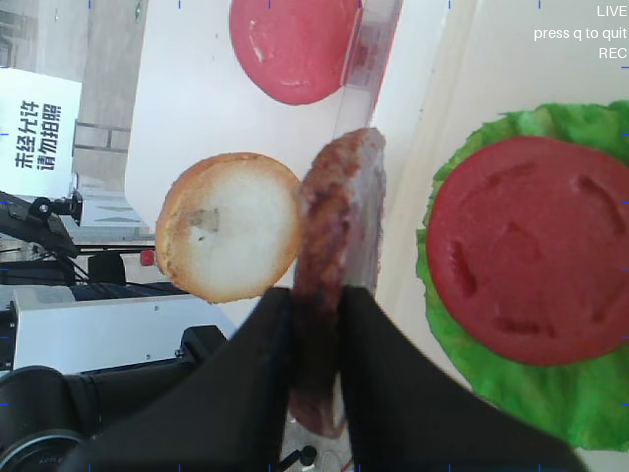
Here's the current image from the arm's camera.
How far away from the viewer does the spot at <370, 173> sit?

12.6 cm, roughly.

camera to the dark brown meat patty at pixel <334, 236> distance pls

Maybe 10.7 cm.

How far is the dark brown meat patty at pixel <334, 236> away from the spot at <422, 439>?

Just about 5.5 cm.

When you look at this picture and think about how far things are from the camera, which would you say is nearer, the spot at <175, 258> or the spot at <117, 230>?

Looks like the spot at <175, 258>.

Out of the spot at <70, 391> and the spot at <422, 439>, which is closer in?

The spot at <422, 439> is in front.

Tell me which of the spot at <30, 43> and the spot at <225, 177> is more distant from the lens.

My answer is the spot at <30, 43>.

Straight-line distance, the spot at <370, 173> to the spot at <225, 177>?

~16.1 cm

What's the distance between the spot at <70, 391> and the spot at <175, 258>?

Just about 19.6 cm.

